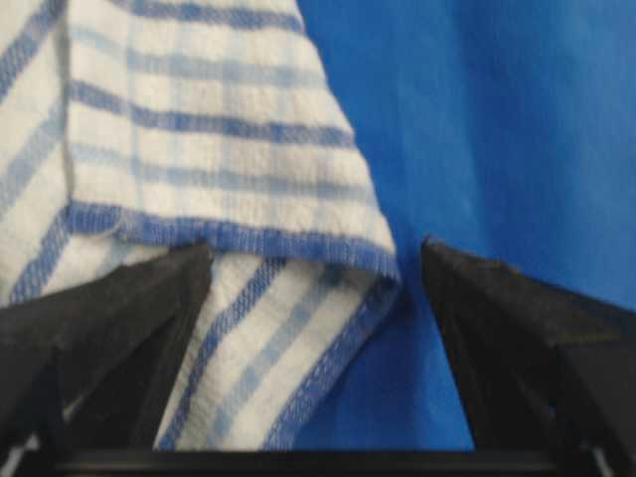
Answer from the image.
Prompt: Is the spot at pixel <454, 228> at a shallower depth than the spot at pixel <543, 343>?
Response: No

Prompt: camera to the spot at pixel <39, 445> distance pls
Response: 8.7 centimetres

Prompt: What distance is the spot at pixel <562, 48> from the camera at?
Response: 16.8 centimetres

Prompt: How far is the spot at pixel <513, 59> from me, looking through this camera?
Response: 16.8 centimetres

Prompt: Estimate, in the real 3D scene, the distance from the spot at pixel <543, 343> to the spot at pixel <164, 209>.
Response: 9.5 centimetres

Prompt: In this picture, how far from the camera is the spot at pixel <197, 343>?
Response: 15.7 centimetres

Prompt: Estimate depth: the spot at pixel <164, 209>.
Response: 15.4 centimetres

